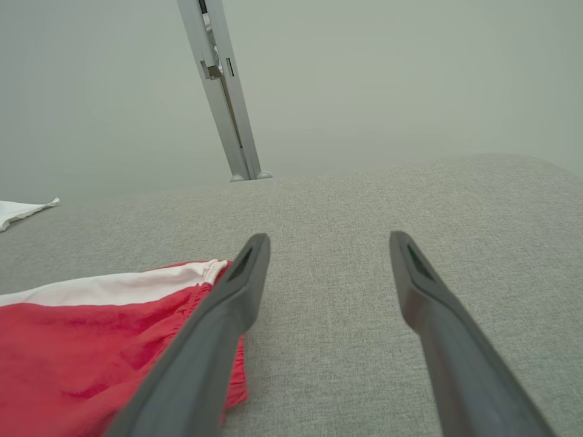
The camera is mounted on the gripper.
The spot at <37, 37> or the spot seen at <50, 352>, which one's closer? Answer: The spot seen at <50, 352>
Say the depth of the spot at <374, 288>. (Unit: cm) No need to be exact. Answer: 24 centimetres
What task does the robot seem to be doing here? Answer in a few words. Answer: handling or folding cloth
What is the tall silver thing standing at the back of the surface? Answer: a metal post
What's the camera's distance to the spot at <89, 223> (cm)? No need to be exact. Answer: 41 centimetres
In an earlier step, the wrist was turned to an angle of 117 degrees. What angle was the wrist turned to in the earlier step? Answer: The wrist was turned to 117 degrees.
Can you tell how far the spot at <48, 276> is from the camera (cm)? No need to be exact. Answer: 33 centimetres
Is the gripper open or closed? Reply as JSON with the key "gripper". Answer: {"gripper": "open"}
